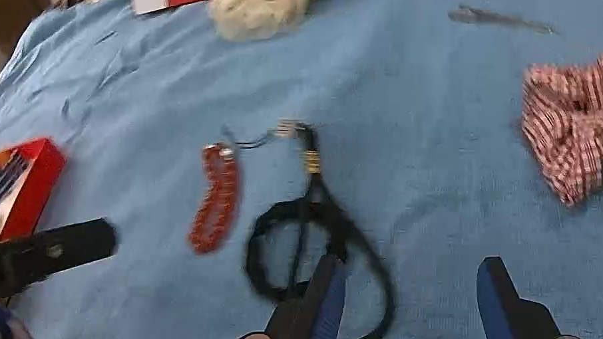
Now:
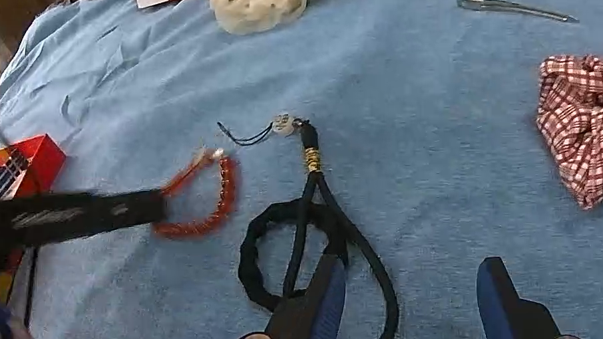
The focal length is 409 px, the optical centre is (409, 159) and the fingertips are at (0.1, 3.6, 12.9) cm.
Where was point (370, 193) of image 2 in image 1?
[368, 193]
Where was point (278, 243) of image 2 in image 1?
[281, 240]
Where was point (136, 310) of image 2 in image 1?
[141, 305]
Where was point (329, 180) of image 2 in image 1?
[329, 181]
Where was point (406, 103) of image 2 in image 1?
[402, 108]
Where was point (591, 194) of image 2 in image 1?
[572, 192]
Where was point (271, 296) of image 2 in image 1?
[276, 290]
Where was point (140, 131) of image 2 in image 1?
[141, 134]
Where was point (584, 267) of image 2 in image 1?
[566, 260]
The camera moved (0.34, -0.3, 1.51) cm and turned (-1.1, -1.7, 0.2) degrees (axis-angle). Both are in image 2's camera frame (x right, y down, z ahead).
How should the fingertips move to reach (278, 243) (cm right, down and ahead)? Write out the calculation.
Match in image 1: (281, 240)
Lens distortion: small
Without the rotation = (281, 240) rotated by (1.1, 1.7, -0.2) degrees = (295, 232)
Disparity in x = 295 - 278 = 17 px
Pixels from centre = 295 - 409 = -114 px
Depth = (focal length * move right - pixels from centre * move ahead) / disparity = (409 * 0.34 - (-114) * 1.51) / 17 = (139.06 - (-172.14)) / 17 = 311.2 / 17 = 18.3 cm
Right of the camera ~ -6.2 cm
Down from the camera ~ 4.0 cm
Offset = (right, down, depth) - fingertips = (-6.2, 4.0, 18.3) - (0.1, 3.6, 12.9) = (-6.3, 0.4, 5.4) cm
Would the fingertips close on that exact spot? no
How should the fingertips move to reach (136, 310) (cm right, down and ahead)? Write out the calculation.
Match in image 1: (141, 305)
Lens distortion: too large to triangulate
Depth ~ 17.3 cm
Right of the camera ~ -14.7 cm
Down from the camera ~ 8.1 cm
Offset = (right, down, depth) - fingertips = (-14.7, 8.1, 17.3) - (0.1, 3.6, 12.9) = (-14.8, 4.5, 4.4) cm
Would the fingertips close on that exact spot? no
